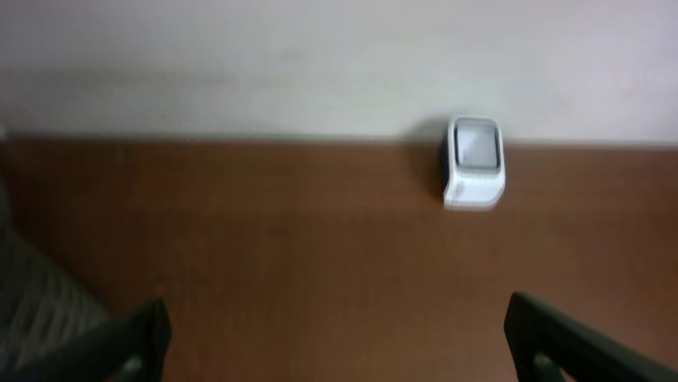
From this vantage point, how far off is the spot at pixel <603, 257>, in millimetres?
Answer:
545 mm
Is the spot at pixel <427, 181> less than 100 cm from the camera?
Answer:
yes
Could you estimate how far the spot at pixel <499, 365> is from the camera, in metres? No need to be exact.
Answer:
0.45 m
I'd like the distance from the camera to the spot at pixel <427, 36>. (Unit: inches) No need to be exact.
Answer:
19 in
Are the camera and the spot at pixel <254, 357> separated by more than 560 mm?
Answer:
no
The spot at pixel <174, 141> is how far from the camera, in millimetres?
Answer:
613 mm
